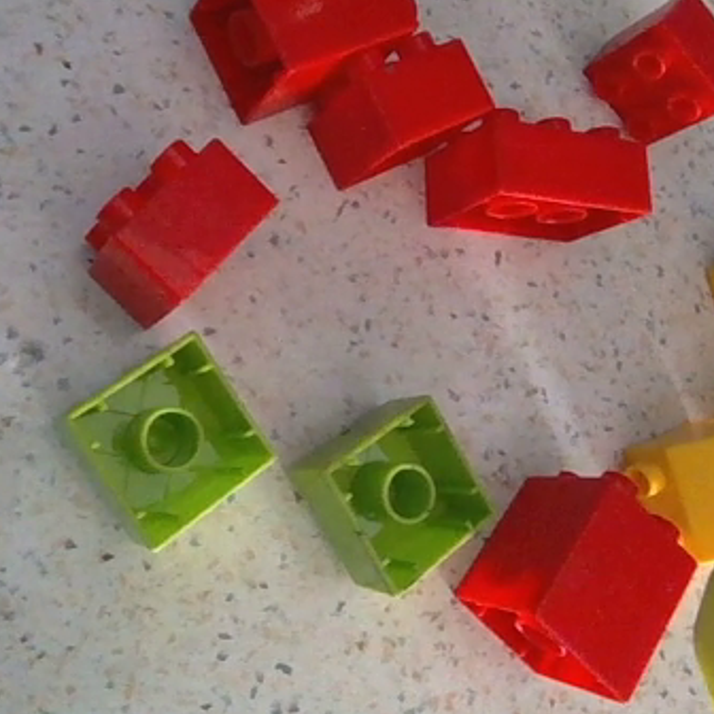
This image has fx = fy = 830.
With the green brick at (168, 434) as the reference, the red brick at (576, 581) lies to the right in the picture.
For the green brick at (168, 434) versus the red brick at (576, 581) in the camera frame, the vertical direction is up.
